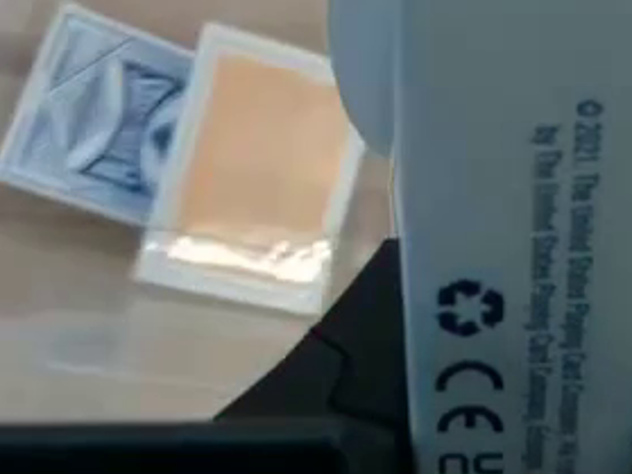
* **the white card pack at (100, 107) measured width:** 5 centimeters.
